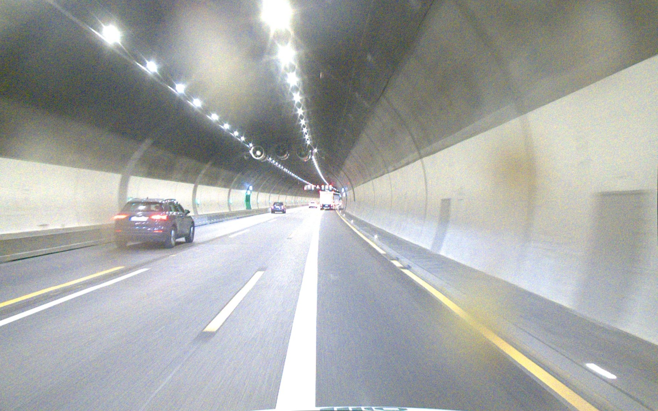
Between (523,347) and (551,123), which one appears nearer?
(523,347)

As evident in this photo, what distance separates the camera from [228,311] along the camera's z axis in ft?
25.7

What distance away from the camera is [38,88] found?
2133 cm

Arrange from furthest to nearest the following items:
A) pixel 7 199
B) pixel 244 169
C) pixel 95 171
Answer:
pixel 244 169
pixel 95 171
pixel 7 199

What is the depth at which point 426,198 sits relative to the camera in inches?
790

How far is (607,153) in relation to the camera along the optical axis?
744 cm

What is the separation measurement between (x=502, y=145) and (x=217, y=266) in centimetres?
712

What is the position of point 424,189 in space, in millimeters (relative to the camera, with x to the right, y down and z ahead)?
(3328, -454, 20506)

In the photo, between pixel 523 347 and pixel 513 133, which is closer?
pixel 523 347

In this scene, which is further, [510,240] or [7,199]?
[7,199]

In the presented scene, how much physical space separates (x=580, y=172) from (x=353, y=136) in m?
26.6

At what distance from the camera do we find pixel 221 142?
52.2 meters

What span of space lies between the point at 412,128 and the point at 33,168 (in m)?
16.9

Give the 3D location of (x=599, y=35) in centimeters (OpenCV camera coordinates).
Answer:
(335, -200, 699)

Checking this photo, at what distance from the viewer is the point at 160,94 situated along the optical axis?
30310mm

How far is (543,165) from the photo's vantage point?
9605 mm

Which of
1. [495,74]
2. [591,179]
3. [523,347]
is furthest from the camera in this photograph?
[495,74]

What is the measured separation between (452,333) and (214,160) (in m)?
51.8

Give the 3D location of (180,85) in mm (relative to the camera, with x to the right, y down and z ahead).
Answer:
(-8431, -6094, 30386)

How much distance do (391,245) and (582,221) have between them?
11.7 metres

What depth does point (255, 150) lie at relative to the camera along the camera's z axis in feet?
207

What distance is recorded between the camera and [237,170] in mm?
72679

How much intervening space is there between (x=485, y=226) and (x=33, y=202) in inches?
825
